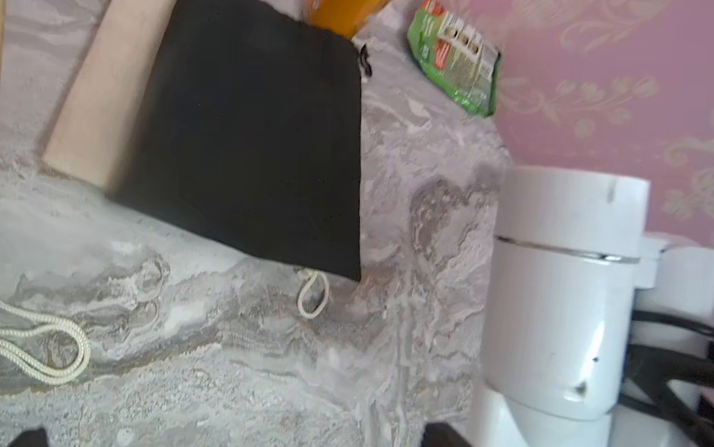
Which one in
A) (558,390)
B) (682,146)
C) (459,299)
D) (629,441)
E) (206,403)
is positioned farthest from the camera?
(682,146)

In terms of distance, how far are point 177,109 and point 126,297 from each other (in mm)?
142

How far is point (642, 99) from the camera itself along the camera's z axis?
0.647 m

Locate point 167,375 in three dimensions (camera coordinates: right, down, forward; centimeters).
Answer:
(-13.1, 9.8, 30.5)

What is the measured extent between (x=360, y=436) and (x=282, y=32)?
348 mm

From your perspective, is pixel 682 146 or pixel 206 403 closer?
pixel 206 403

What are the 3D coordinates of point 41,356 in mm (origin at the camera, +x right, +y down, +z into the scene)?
(-193, 78, 254)

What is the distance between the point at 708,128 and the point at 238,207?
1.784ft

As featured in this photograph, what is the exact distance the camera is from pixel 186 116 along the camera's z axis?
13.56 inches

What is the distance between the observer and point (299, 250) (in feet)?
1.242

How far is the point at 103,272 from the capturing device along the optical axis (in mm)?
291

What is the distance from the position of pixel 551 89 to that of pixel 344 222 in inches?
16.92

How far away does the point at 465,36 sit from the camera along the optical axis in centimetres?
65.0

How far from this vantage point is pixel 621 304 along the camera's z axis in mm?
274

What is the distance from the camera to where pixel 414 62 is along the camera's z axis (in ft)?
1.990

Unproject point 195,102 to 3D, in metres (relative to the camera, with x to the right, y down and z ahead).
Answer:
(-0.132, -0.092, 0.354)

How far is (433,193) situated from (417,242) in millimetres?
68

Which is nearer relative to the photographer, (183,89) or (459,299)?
(183,89)

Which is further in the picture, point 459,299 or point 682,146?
point 682,146

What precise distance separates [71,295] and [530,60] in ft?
2.136

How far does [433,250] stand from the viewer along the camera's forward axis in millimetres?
527

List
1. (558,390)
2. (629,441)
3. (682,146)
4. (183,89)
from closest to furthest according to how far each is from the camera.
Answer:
(558,390) → (629,441) → (183,89) → (682,146)

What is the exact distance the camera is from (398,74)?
0.578m
